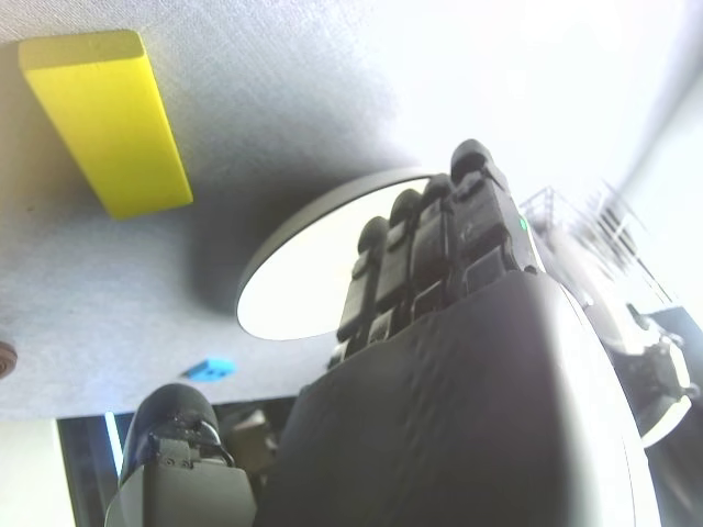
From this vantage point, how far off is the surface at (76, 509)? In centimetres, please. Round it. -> 44 centimetres
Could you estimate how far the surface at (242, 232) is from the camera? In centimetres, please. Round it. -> 20 centimetres
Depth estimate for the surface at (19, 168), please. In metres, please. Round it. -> 0.12 metres
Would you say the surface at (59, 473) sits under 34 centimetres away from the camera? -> no
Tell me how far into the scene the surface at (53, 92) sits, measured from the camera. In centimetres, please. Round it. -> 9 centimetres
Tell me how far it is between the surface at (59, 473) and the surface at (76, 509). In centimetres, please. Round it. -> 5 centimetres
